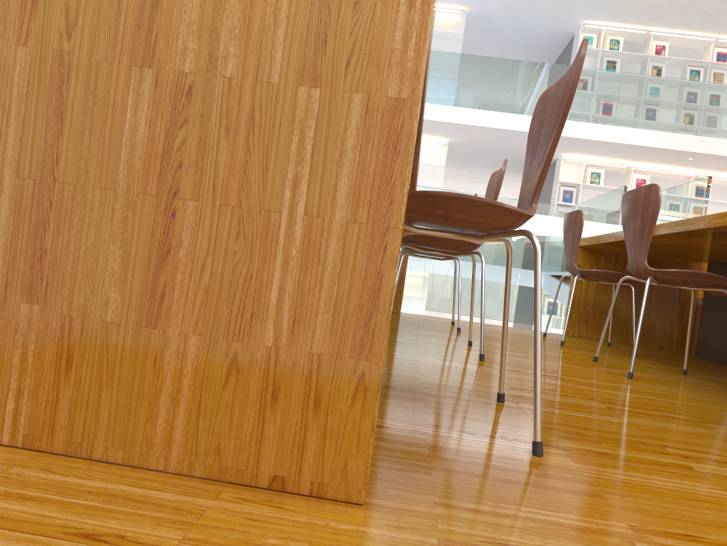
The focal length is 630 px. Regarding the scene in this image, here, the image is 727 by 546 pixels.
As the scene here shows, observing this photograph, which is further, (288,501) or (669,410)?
(669,410)

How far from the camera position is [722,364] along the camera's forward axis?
3.37m

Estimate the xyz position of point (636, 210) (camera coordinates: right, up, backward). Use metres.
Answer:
(1.02, 0.23, -2.35)

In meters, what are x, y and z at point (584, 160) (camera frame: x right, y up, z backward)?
(3.32, 1.69, -9.46)

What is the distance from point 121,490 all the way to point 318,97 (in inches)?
18.4

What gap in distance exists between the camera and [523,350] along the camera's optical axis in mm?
2633

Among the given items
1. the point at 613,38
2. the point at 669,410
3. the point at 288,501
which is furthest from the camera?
the point at 613,38

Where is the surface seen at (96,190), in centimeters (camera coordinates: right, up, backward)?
(-31, 9, -72)

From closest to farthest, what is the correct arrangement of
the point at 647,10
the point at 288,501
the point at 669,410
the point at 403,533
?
the point at 403,533 < the point at 288,501 < the point at 669,410 < the point at 647,10

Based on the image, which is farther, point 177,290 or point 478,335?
point 478,335

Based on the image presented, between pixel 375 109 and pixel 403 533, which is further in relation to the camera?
pixel 375 109

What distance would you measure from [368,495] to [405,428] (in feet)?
1.11

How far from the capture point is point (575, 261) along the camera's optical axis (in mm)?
3265

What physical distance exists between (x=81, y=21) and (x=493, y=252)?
3.43m

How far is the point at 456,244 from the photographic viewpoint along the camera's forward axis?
216 cm

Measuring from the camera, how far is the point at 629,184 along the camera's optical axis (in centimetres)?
963

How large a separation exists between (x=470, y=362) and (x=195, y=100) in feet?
4.95

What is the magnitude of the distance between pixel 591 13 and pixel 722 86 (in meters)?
2.11

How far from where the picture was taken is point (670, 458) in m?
1.12

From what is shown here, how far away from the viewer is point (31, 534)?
536 mm

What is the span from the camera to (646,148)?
8522 millimetres

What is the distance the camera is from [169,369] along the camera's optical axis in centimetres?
72

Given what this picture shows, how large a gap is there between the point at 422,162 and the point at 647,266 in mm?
7696
